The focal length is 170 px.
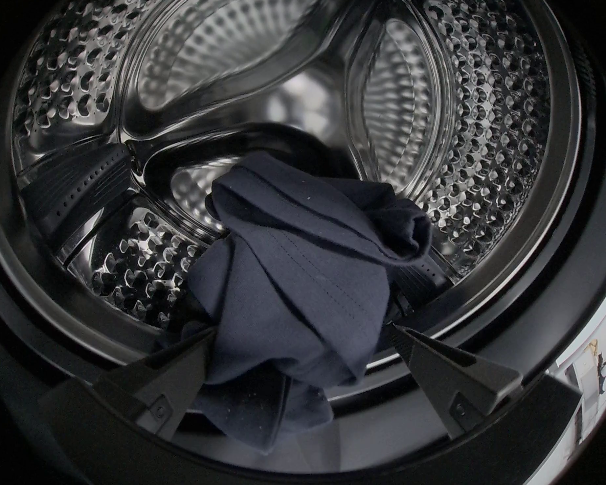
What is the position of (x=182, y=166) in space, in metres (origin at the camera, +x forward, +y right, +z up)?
(0.185, -0.159, 0.100)

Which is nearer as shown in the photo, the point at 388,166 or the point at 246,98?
the point at 246,98

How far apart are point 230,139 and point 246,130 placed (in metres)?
0.023

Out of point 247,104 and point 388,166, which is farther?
point 388,166

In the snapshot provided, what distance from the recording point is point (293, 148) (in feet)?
0.621

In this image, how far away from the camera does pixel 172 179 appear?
7.40 inches

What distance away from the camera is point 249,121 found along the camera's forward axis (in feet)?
0.529

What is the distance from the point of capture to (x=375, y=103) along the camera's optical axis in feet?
0.547

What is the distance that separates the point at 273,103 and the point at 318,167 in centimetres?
9.4

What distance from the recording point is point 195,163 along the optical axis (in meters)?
0.187

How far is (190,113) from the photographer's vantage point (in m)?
0.144

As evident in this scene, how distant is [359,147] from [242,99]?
0.495 feet

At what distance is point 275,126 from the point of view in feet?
0.556

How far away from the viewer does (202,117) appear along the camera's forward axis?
0.491 ft

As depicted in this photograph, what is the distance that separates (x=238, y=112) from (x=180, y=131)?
7.6cm

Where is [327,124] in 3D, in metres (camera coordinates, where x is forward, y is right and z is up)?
(0.173, 0.028, 0.138)

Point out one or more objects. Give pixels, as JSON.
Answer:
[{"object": "washing machine drum", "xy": [484, 124]}, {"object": "dark navy garment", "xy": [299, 281]}]

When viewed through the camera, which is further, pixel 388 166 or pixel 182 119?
pixel 388 166
